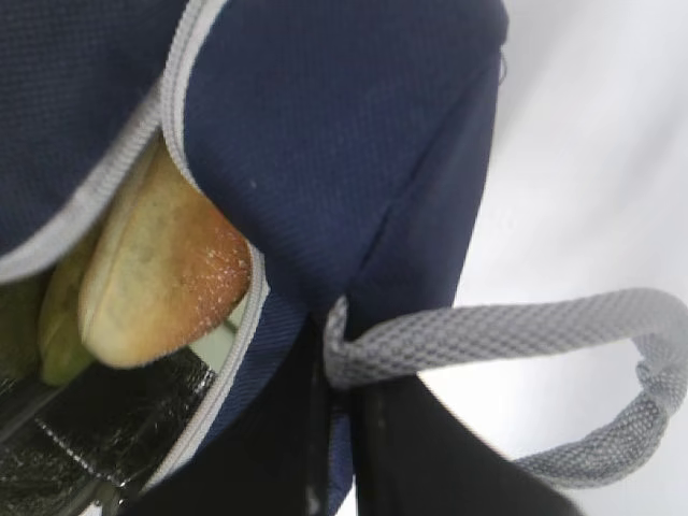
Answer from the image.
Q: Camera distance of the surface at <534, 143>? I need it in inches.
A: I'd say 11.7 inches.
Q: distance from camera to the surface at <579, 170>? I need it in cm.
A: Its depth is about 29.6 centimeters.
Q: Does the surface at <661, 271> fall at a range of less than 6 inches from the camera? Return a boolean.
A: False
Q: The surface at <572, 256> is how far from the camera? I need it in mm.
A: Looks like 300 millimeters.
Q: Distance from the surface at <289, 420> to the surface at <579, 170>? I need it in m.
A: It comes to 0.267 meters.
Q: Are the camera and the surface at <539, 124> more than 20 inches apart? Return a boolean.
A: False
